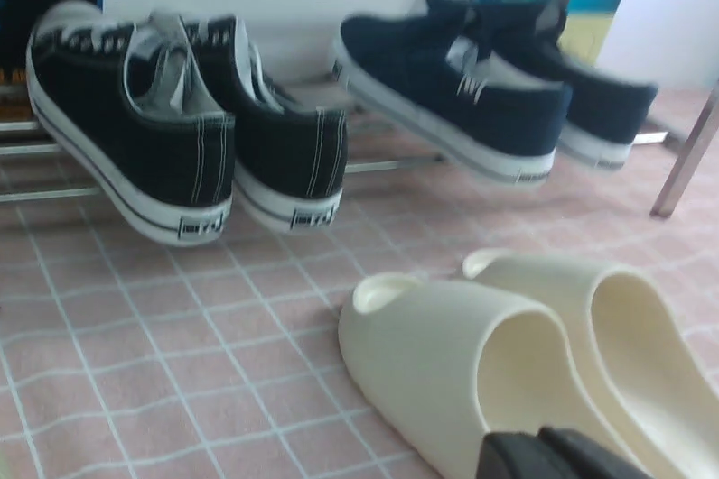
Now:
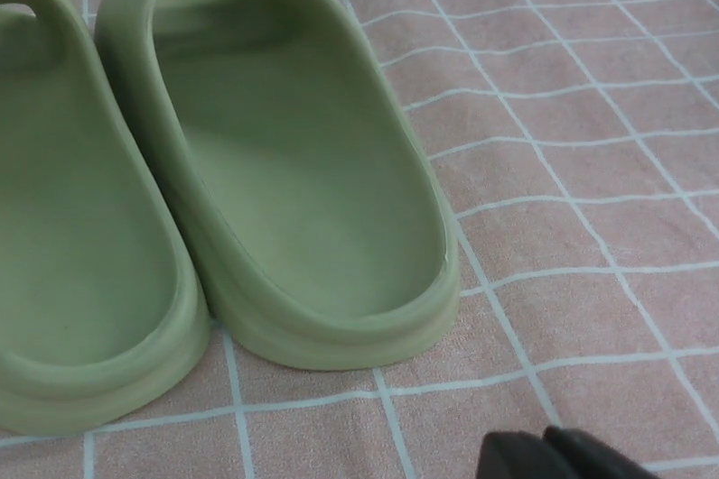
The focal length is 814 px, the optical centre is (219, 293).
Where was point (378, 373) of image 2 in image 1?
out of view
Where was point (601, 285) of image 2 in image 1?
out of view
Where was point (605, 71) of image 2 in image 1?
[212, 432]
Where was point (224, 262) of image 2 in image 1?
out of view
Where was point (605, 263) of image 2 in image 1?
out of view
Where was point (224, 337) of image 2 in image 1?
out of view
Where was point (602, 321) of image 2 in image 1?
out of view
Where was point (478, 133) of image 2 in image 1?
out of view
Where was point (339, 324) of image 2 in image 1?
out of view
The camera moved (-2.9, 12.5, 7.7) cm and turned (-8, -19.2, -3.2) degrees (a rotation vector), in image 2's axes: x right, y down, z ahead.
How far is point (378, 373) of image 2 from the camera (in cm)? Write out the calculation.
Same point in image 1: out of view, so can't triangulate
Depth ~ 26.6 cm
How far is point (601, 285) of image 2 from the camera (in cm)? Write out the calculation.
Same point in image 1: out of view, so can't triangulate
Depth ~ 29.0 cm
